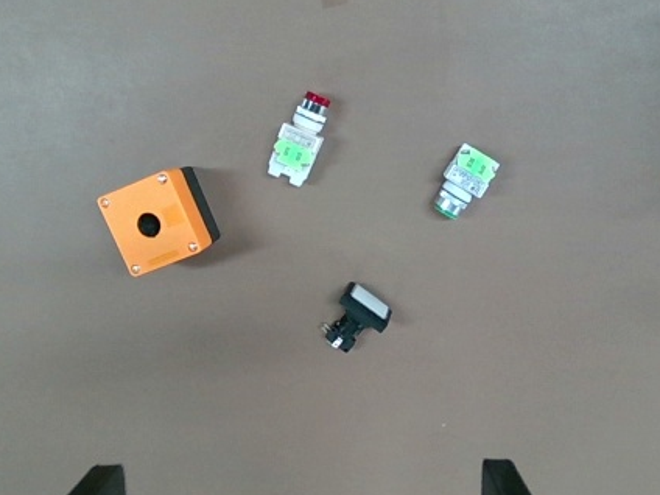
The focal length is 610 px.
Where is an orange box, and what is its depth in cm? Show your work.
Position in the image: (159, 218)
Endpoints: (114, 239), (206, 201)
Size in the image = √((206 − 114)² + (239 − 201)²) = 100 px
Actual size ≈ 8.8 cm
Distance = focal length × actual size ÷ size in the image = 610 × 8.8 ÷ 100 = 53.7 cm
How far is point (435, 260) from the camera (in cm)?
57.9
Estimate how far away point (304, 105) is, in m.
0.536
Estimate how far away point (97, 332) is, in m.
0.622
